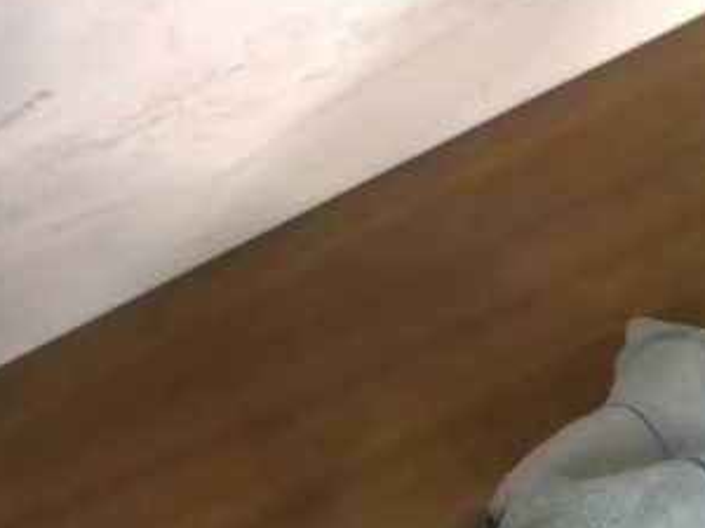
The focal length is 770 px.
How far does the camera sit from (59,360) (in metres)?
0.503

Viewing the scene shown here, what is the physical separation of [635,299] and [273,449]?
215mm

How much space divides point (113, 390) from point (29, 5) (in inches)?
9.93

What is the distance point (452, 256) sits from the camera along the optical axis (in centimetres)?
43.4

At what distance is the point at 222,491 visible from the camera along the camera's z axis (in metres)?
0.440

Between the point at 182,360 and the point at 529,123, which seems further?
the point at 182,360

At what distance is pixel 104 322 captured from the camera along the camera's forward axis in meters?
0.501

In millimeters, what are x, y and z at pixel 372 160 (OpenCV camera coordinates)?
(13, -60, 452)

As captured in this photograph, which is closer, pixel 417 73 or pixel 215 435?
pixel 417 73

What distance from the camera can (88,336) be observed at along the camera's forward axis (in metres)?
0.502

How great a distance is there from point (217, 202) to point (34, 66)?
13.6 cm

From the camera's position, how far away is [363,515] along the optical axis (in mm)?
408

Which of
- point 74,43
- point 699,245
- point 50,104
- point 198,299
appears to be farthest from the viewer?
point 198,299

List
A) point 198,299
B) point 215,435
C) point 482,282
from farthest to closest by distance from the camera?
point 198,299
point 215,435
point 482,282

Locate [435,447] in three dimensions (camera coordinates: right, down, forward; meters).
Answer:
(0.045, 0.098, 0.405)

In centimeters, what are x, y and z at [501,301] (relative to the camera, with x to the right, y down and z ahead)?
(8.3, 2.1, 41.6)

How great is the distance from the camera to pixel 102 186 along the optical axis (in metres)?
0.394

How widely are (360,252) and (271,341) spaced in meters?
0.072

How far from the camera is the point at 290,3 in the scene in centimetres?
32.8

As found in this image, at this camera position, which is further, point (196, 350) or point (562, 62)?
point (196, 350)

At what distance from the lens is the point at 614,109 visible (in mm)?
428

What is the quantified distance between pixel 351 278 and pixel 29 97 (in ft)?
0.618

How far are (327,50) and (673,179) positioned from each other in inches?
7.82
